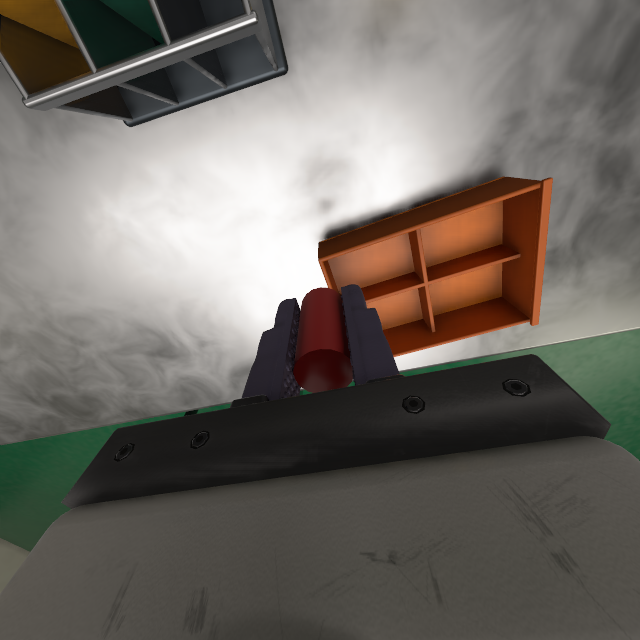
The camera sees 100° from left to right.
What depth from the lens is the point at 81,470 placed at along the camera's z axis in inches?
80.20

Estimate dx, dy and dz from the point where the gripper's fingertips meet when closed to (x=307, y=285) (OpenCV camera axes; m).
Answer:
(-0.015, -0.031, 0.146)

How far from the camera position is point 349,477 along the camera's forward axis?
0.047 m

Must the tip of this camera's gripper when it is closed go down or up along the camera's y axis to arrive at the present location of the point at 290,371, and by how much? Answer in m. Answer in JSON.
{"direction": "down", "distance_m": 0.028}

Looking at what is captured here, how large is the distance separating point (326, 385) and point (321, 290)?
5.5 centimetres

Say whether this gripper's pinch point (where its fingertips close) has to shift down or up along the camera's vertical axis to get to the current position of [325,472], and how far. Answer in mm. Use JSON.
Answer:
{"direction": "down", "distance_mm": 37}

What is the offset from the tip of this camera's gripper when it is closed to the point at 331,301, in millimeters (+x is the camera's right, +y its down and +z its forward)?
(5, -2, -17)

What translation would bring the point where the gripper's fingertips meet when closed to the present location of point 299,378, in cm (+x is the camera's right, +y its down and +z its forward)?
(-1.0, 3.2, -4.3)

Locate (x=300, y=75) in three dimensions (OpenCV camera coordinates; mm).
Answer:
(-15, -189, 205)

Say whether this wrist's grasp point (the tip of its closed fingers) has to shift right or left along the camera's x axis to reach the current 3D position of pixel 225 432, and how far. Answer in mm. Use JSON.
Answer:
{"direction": "left", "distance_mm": 24}

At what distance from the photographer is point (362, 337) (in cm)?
10.2

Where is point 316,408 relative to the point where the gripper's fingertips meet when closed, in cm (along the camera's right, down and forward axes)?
(-0.2, 2.8, -9.0)

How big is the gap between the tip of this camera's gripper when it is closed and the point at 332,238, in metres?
0.134

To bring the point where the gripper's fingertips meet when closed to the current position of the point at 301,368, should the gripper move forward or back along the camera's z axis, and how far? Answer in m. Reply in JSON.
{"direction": "back", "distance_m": 0.046}

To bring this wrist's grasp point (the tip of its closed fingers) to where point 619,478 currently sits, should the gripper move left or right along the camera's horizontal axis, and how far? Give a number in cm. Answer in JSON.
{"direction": "right", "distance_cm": 4.1}

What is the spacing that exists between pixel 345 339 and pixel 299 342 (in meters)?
0.020

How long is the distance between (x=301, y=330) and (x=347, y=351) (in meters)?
0.025

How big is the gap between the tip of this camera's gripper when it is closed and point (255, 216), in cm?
15.6

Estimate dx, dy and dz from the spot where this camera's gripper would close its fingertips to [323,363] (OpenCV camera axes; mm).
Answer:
(0, 25, -47)

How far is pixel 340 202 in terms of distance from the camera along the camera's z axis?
253 millimetres
